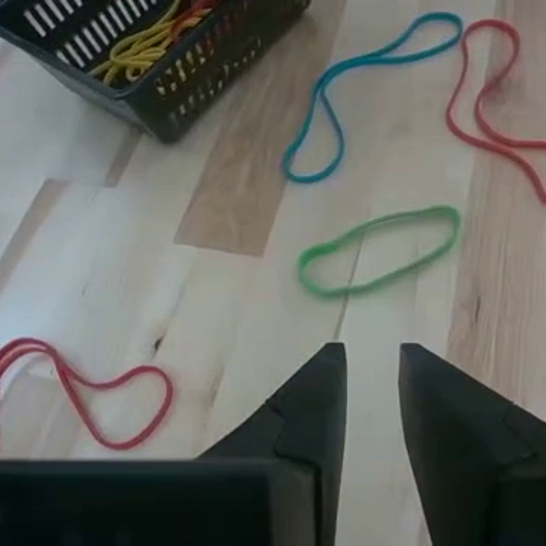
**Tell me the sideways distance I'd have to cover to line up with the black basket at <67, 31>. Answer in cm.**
left by 15.7

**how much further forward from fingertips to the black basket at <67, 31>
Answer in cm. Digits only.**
20.7

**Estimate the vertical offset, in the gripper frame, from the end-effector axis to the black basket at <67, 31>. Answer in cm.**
up by 8.9

